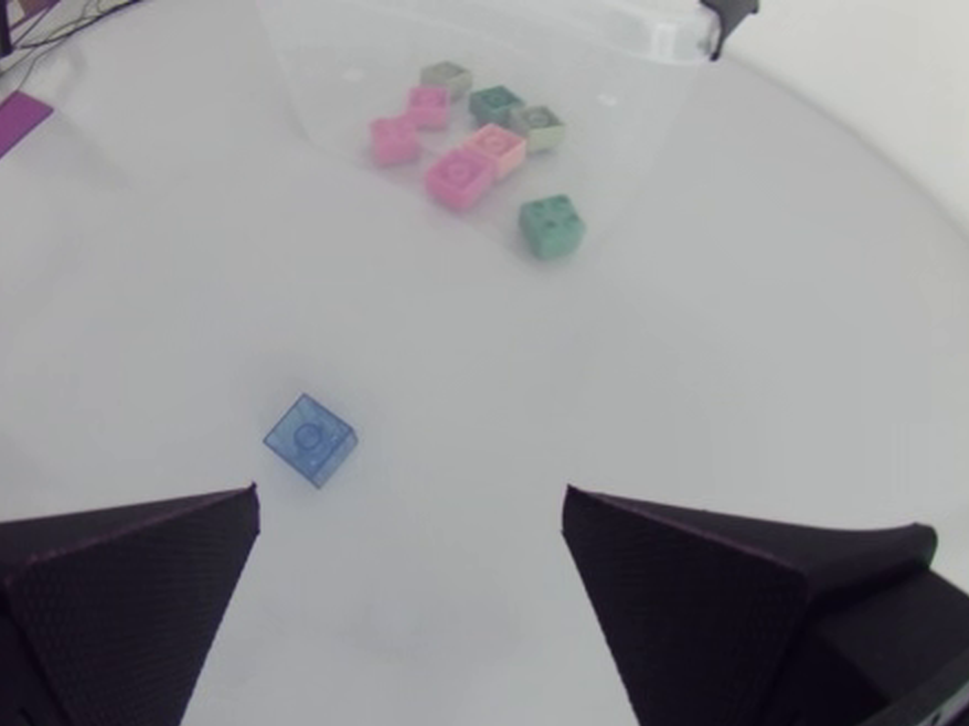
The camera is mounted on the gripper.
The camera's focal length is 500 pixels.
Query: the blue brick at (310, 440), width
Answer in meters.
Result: 0.035 meters.
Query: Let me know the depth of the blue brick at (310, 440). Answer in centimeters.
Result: 22.8 centimeters.
